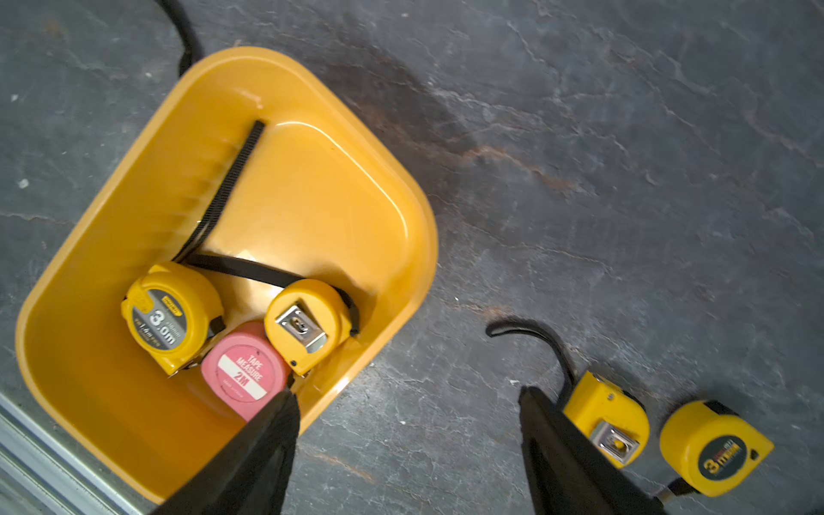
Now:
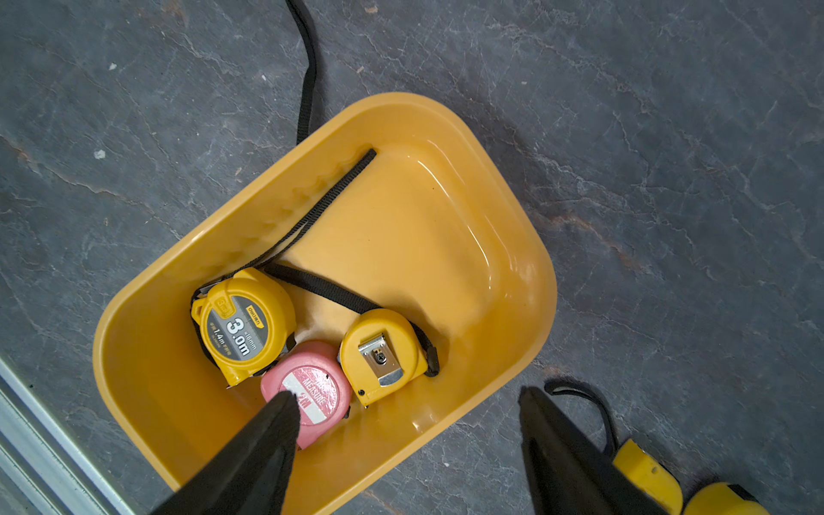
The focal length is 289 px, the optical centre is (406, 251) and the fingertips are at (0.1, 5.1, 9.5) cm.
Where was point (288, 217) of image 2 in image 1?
[195, 206]
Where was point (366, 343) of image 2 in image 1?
[282, 315]
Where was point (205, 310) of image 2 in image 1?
[128, 308]
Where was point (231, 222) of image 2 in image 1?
[119, 220]
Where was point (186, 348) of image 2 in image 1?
[128, 347]
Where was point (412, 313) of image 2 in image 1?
[336, 278]
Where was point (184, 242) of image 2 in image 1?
[69, 243]
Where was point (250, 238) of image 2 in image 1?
[160, 233]
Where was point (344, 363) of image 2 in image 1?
[270, 337]
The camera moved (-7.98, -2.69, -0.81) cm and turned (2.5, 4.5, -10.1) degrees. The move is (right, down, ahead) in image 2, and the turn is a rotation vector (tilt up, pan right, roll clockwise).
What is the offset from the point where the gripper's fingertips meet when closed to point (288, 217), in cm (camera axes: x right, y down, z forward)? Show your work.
Match in image 1: (195, 206)
Lens distortion: small
Without the rotation = (195, 206) rotated by (-2.5, -4.5, 10.1) degrees = (171, 176)
Parallax in x = 171 - 288 = -117 px
Pixels from centre = 171 - 406 = -235 px
Depth = (focal length * move right - pixels from centre * move ahead) / parallax = (289 * (-7.98) - (-235) * (-0.81)) / (-117) = (-2306.22 - 190.35) / (-117) = -2496.57 / (-117) = 21.3 cm
Right of the camera ~ -8.8 cm
Down from the camera ~ -2.3 cm
From the fingertips = (right, down, depth) - fingertips = (-8.8, -2.3, 21.3) - (0.1, 5.1, 9.5) = (-8.9, -7.4, 11.8) cm
Between the fingers? no
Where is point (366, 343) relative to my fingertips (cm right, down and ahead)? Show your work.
Match in image 1: (282, 315)
Lens distortion: small
Without the rotation = (282, 315) rotated by (-2.5, -4.5, 10.1) degrees = (242, 305)
Parallax in x = 242 - 366 = -124 px
Pixels from centre = 242 - 406 = -164 px
Depth = (focal length * move right - pixels from centre * move ahead) / parallax = (289 * (-7.98) - (-164) * (-0.81)) / (-124) = (-2306.22 - 132.84) / (-124) = -2439.06 / (-124) = 19.7 cm
Right of the camera ~ -2.7 cm
Down from the camera ~ 5.9 cm
From the fingertips = (right, down, depth) - fingertips = (-2.7, 5.9, 19.7) - (0.1, 5.1, 9.5) = (-2.8, 0.8, 10.2) cm
Between the fingers? no
